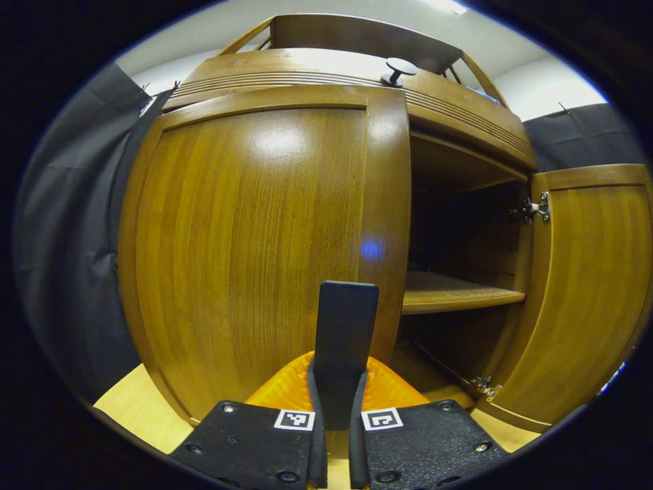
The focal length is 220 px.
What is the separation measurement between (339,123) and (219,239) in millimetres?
141

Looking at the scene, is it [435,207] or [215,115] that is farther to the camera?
[435,207]

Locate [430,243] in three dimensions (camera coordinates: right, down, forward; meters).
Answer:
(0.276, -0.003, 0.530)

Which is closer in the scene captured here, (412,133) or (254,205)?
(254,205)

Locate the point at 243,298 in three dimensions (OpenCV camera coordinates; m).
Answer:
(-0.064, 0.046, 0.155)

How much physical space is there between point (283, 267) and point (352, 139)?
0.120 m

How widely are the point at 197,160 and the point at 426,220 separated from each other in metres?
0.560

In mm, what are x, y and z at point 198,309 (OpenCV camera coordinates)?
(-110, 62, 156)

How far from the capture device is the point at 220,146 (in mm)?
156

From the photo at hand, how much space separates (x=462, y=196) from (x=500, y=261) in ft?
0.648

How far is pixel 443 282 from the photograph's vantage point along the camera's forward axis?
34.7 cm

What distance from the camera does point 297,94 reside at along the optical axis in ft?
0.485

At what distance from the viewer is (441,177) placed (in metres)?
0.344

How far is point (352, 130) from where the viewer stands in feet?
0.484

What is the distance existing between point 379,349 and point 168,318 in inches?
7.44

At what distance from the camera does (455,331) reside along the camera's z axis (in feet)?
1.260

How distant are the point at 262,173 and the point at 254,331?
0.458 ft

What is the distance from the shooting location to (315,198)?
0.499ft

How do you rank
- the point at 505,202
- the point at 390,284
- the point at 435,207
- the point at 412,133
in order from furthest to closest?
the point at 435,207, the point at 505,202, the point at 412,133, the point at 390,284

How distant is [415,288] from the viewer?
29.7 cm

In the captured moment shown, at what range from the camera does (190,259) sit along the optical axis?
0.515 feet

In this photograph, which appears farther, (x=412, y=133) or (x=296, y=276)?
(x=412, y=133)

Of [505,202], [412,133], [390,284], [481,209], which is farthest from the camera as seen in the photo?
[481,209]
